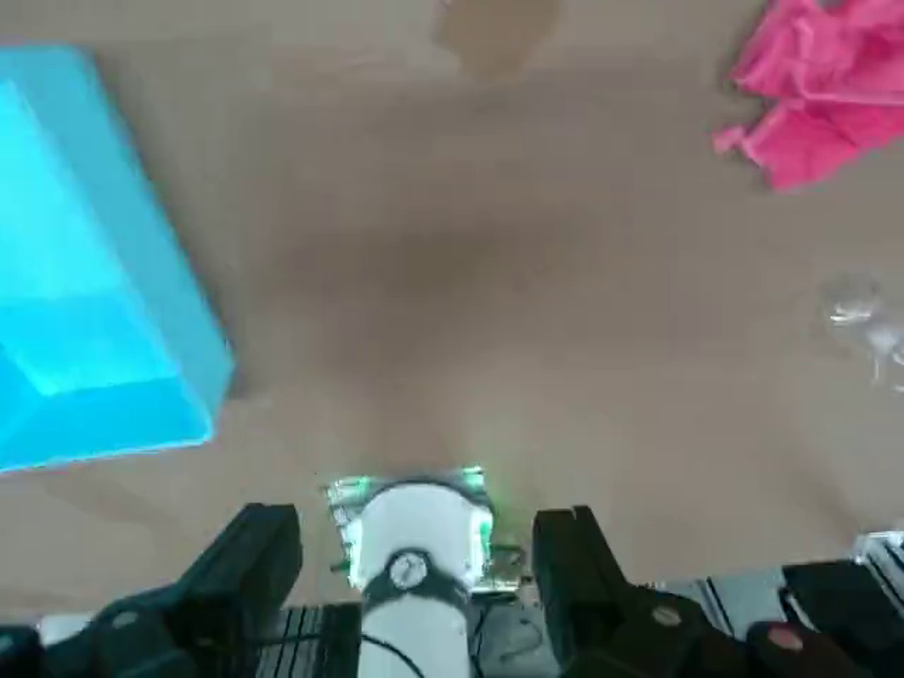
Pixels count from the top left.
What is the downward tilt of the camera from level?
56°
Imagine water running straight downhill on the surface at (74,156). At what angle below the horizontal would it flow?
87°
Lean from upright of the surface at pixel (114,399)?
5°
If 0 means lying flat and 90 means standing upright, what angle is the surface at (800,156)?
9°
